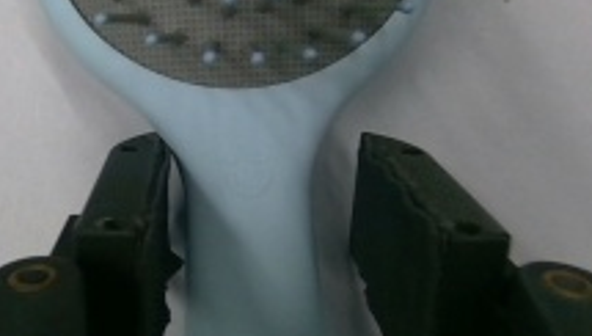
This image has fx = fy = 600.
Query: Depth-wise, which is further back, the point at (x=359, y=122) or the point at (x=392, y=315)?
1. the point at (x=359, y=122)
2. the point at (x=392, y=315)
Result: 1
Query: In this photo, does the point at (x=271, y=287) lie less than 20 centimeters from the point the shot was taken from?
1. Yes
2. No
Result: 1
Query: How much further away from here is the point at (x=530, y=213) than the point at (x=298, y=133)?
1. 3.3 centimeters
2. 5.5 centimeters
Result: 1
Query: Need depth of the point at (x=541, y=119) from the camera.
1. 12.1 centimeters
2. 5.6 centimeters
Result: 1
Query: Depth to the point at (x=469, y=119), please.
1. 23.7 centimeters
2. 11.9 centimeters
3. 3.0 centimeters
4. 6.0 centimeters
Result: 2
